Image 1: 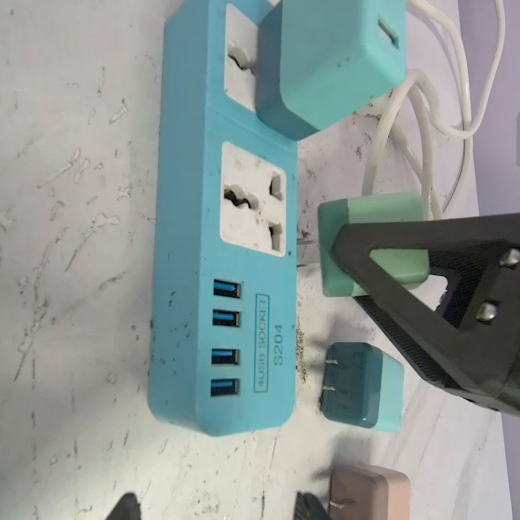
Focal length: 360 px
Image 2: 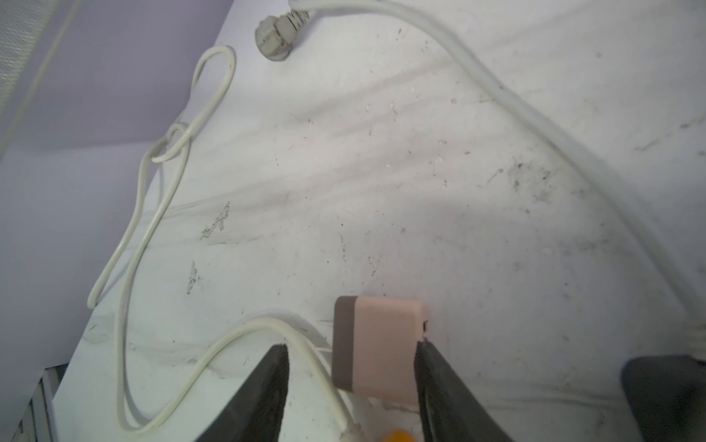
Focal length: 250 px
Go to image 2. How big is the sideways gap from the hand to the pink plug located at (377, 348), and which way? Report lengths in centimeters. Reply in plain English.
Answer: 1.5 cm to the right, more or less.
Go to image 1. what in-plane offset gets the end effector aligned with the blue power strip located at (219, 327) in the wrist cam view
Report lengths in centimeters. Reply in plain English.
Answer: 0.0 cm to the left and 2.8 cm up.
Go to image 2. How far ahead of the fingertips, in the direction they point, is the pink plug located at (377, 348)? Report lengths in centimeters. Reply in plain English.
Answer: Approximately 1.5 cm.
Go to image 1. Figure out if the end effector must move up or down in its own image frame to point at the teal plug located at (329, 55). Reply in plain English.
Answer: Shift up, then it points at the teal plug located at (329, 55).
